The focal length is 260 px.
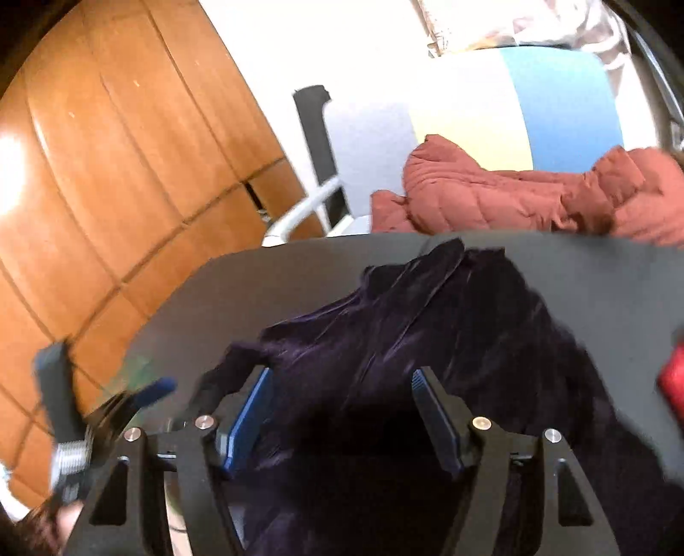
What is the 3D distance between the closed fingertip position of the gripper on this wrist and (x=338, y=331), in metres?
0.19

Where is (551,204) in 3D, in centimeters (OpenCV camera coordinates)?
(35.3, -16.0, 31.5)

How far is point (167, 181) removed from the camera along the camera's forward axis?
35.35 inches

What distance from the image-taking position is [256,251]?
73.9 cm

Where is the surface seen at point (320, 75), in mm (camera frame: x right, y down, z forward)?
(-100, -1087, 930)

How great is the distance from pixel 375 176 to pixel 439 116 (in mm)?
355

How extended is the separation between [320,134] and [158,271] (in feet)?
3.12

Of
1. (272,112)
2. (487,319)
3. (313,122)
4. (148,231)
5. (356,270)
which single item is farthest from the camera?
(272,112)

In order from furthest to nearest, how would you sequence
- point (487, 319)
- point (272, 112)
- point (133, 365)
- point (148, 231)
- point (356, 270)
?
point (272, 112)
point (148, 231)
point (133, 365)
point (356, 270)
point (487, 319)

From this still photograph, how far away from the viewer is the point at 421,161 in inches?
24.53

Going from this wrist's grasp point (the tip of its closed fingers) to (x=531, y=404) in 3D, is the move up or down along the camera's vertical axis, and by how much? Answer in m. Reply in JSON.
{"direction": "down", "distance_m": 0.050}

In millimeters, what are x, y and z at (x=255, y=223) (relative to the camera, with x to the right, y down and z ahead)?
(-457, -404, 1309)

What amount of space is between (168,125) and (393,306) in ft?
4.28

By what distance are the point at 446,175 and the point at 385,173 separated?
1.244 ft

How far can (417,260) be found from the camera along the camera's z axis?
13.66 inches

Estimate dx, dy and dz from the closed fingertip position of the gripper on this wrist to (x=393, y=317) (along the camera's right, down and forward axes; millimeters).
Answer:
(59, -16, 170)

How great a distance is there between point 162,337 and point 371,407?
2.145 feet

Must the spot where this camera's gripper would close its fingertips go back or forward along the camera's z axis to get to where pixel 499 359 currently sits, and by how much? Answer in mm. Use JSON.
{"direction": "forward", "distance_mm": 75}

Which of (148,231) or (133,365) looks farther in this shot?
(148,231)

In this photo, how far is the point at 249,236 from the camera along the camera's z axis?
1.29 meters

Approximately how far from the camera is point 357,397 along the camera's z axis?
0.793 feet

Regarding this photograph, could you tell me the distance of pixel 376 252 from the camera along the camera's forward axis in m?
0.45

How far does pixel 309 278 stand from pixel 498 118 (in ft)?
2.48

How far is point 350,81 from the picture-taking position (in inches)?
35.45

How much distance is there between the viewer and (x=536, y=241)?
0.983 feet

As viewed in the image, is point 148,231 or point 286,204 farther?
point 286,204

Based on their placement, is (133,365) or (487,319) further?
(133,365)
